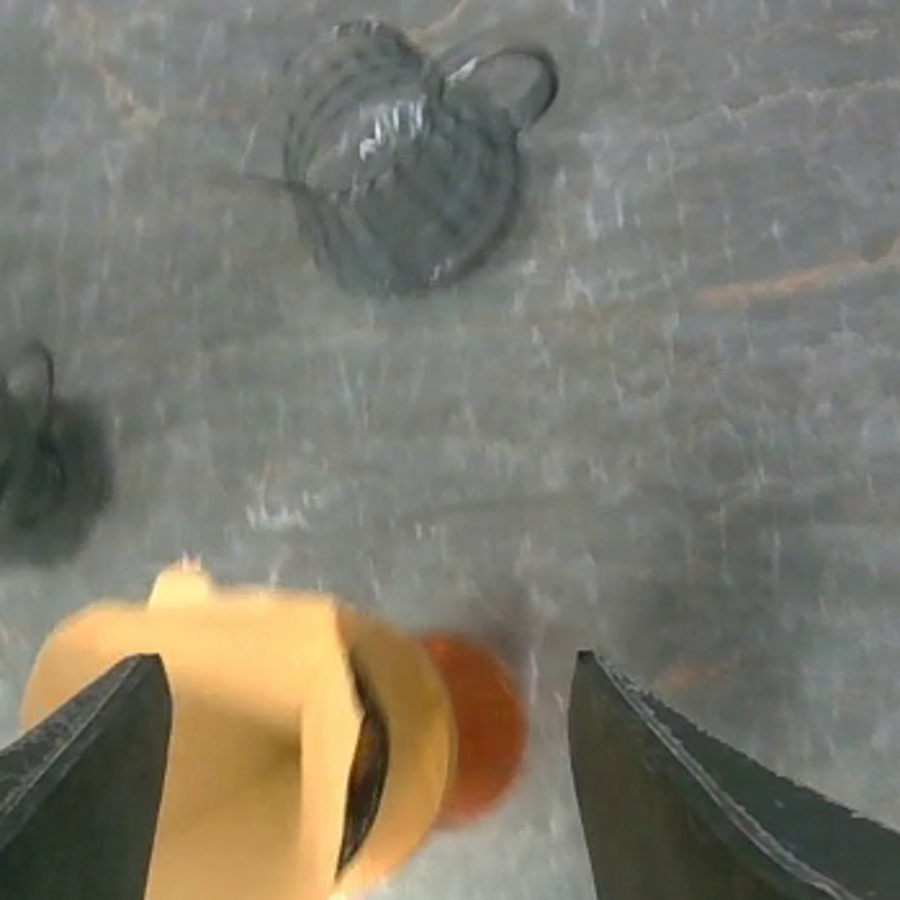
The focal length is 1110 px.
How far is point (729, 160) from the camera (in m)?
0.49
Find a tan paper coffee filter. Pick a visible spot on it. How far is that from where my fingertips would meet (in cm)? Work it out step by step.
Where the fingertips would meet: pixel (366, 684), depth ≈ 14.9 cm
Tan paper coffee filter: pixel (261, 646), depth ≈ 31.4 cm
Ahead = object depth − fingertip depth = 31.4 − 14.9 = 16.5 cm
Right of the fingertips ≈ -3.2 cm
Down from the fingertips ≈ 0.9 cm
Straight-line distance = √(ahead² + right² + down²) = √(16.5² + (-3.2)² + 0.9²) = 16.8 cm
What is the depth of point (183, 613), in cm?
30.5
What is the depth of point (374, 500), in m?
0.53
